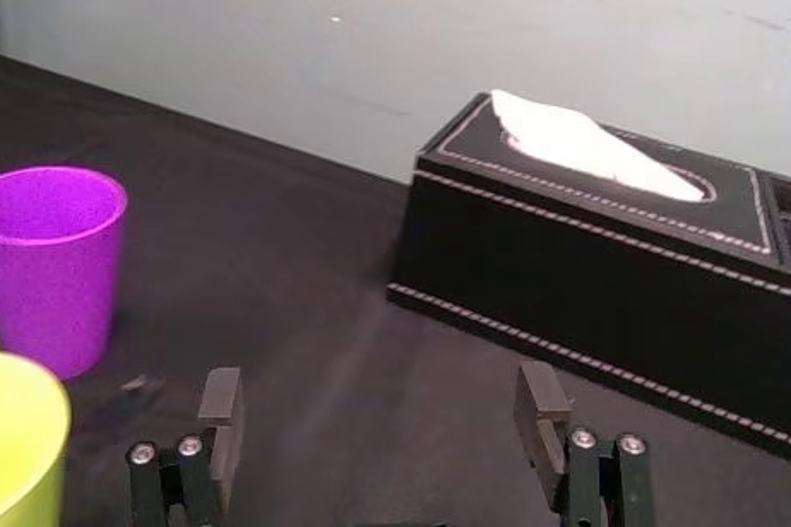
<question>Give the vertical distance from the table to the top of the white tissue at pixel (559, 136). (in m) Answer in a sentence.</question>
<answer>The top of the white tissue at pixel (559, 136) is 0.112 metres above the table.</answer>
